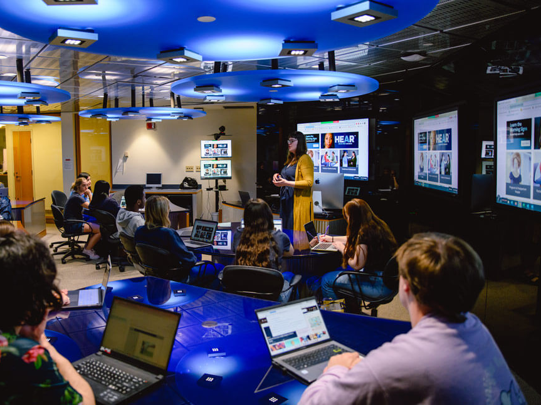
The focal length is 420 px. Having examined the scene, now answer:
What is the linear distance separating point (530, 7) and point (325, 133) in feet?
13.3

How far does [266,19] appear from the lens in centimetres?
210

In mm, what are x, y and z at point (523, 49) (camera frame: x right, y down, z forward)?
(1975, -1201, 3260)

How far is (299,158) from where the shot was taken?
495cm

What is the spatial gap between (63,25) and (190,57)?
796 mm

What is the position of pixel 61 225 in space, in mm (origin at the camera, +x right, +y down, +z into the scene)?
(-3413, 369, 6893)

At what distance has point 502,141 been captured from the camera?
3.39m

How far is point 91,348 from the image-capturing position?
177 centimetres

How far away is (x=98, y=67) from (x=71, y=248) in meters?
3.18

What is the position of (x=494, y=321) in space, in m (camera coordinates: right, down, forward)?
(1.92, 1.02, 3.58)

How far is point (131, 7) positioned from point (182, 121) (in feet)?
30.8

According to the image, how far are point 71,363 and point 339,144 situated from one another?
6079 mm

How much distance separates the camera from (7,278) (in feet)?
3.60

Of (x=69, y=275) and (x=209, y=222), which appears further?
(x=69, y=275)

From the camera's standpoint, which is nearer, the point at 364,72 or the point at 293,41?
the point at 293,41

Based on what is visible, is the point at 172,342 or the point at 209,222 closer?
the point at 172,342

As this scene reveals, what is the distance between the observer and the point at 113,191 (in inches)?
423

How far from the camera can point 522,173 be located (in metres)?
3.12

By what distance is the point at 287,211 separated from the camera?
17.1 ft

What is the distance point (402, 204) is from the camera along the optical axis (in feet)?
21.5

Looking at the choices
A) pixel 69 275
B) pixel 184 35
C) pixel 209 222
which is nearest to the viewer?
pixel 184 35

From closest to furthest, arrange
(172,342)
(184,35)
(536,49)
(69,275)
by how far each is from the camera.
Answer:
(172,342)
(184,35)
(536,49)
(69,275)

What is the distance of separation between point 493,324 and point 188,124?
29.5 ft
